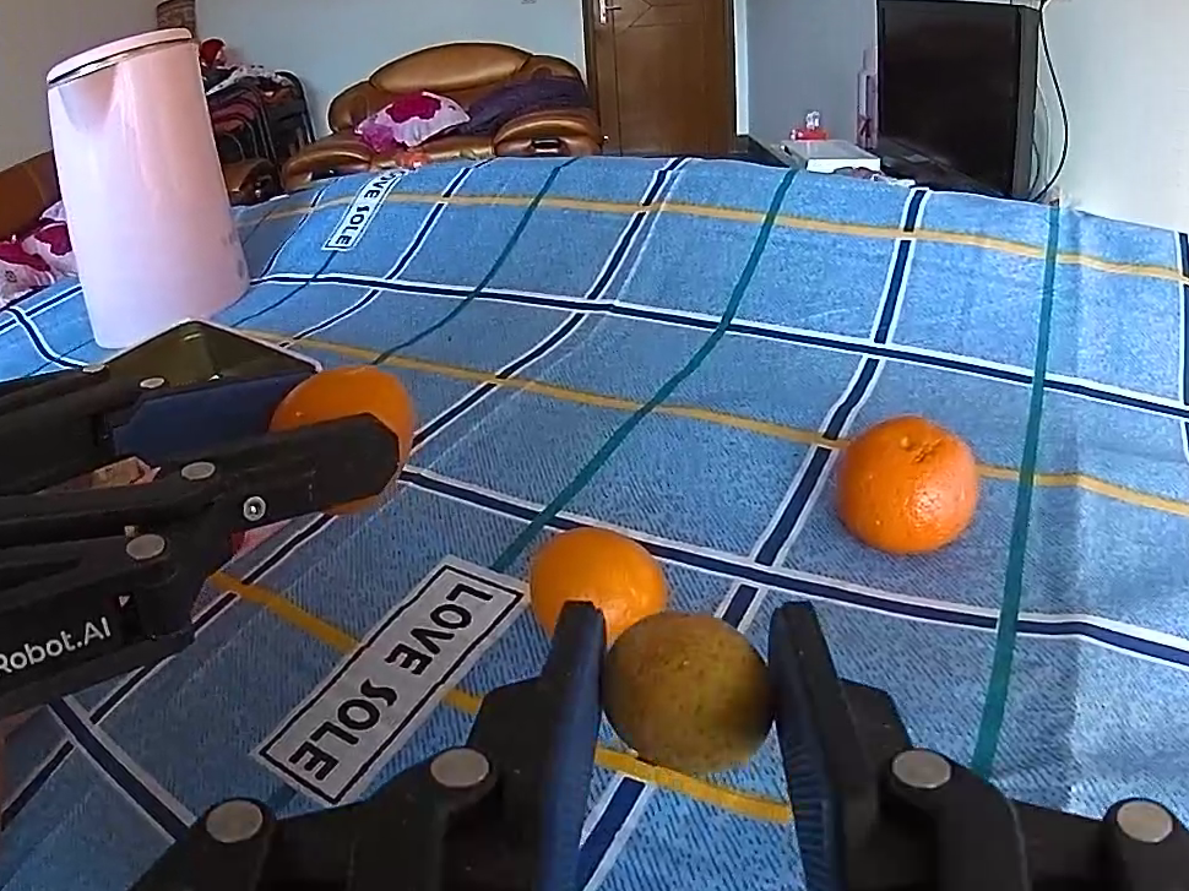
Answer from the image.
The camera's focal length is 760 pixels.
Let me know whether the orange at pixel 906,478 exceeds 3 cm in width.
Yep
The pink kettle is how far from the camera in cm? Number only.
41.2
